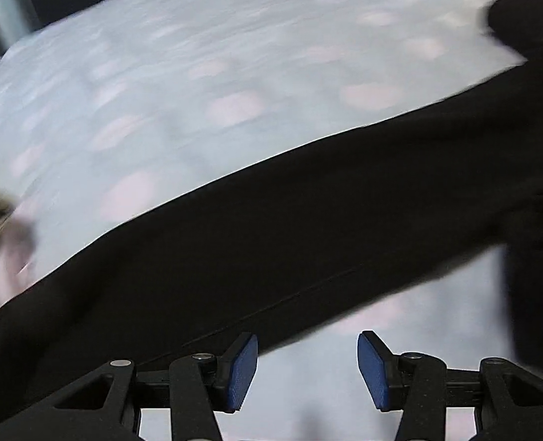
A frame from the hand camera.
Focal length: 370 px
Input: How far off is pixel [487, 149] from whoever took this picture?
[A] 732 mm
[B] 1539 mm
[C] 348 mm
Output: C
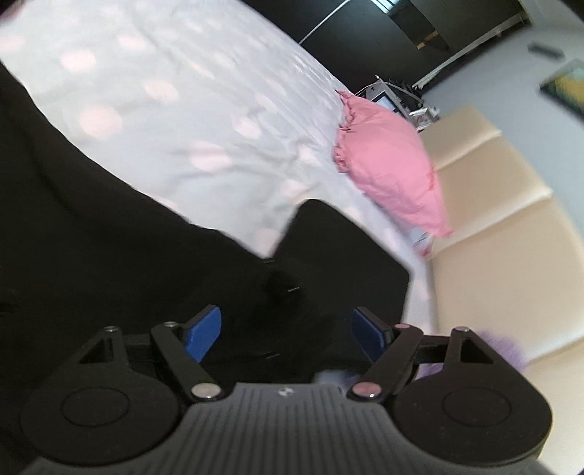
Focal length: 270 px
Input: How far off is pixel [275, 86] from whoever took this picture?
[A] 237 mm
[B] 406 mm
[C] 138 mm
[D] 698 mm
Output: D
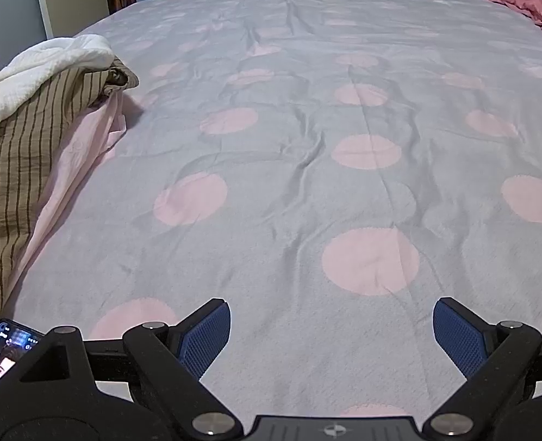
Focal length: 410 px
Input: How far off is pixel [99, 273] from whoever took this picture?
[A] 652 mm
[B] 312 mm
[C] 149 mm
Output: B
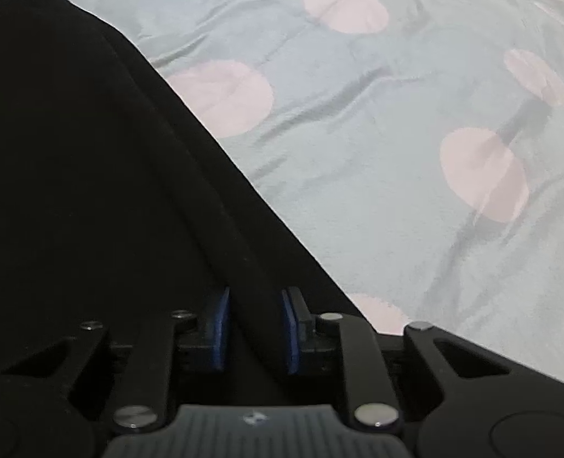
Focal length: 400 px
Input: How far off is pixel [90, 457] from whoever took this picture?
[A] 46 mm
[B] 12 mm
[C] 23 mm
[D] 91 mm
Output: A
